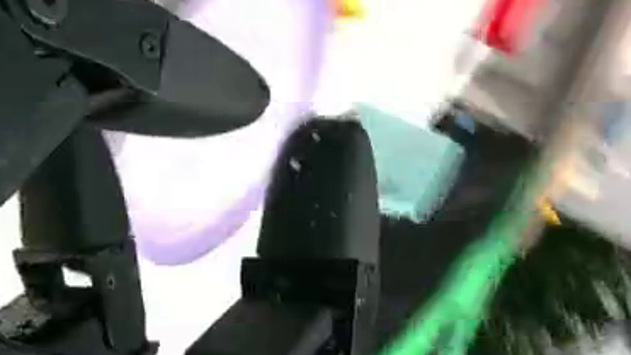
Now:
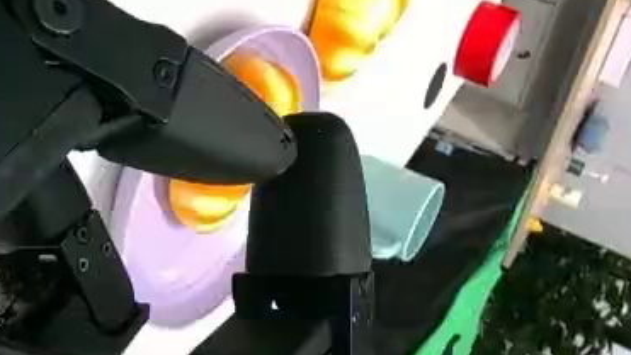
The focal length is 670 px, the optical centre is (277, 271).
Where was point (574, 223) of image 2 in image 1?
[589, 215]
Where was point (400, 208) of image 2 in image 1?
[411, 164]
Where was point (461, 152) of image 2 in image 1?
[483, 128]
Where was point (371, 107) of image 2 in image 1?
[385, 54]
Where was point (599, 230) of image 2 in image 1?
[615, 223]
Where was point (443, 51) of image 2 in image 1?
[469, 14]
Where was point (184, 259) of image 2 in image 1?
[182, 190]
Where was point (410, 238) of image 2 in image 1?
[420, 198]
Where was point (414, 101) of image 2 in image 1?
[435, 62]
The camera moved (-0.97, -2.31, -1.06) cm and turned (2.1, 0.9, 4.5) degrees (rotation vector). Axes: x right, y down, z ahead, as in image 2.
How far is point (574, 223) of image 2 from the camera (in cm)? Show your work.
In image 1: (589, 215)
Lens distortion: small
Corrected for the turn = (589, 215) rotated by (-2.1, -0.9, -4.5) degrees = (571, 216)
Parallax in y = 216 - 223 = -7 px, too small to triangulate
Estimated depth ≈ 268.3 cm
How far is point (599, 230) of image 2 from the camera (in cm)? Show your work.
In image 1: (615, 223)
Lens distortion: small
Corrected for the turn = (615, 223) rotated by (-2.1, -0.9, -4.5) degrees = (597, 222)
Parallax in y = 222 - 230 = -8 px, too small to triangulate
Estimated depth ≈ 264.4 cm
